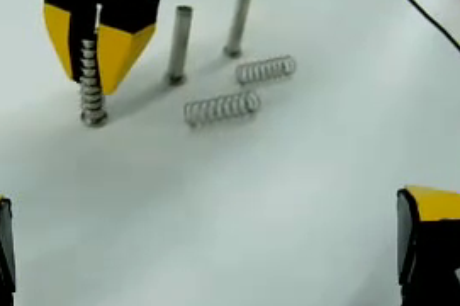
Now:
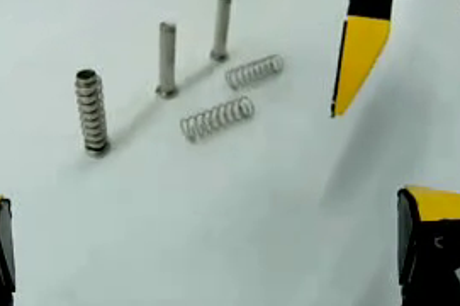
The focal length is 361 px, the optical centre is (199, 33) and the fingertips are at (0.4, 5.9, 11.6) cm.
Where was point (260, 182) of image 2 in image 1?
[260, 176]
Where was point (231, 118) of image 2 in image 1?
[236, 111]
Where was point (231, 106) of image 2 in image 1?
[238, 98]
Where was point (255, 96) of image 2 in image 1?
[263, 93]
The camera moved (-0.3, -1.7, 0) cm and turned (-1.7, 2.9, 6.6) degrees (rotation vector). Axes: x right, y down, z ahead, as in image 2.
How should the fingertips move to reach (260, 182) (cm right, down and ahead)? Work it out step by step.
Match in image 1: (260, 176)
Lens distortion: too large to triangulate
Depth by eye ≈ 20.3 cm
Right of the camera ≈ 3.7 cm
Down from the camera ≈ 9.0 cm
From the fingertips = (right, down, depth) - fingertips = (3.7, 9.0, 20.3) - (0.4, 5.9, 11.6) = (3.3, 3.1, 8.7) cm
Between the fingers? no
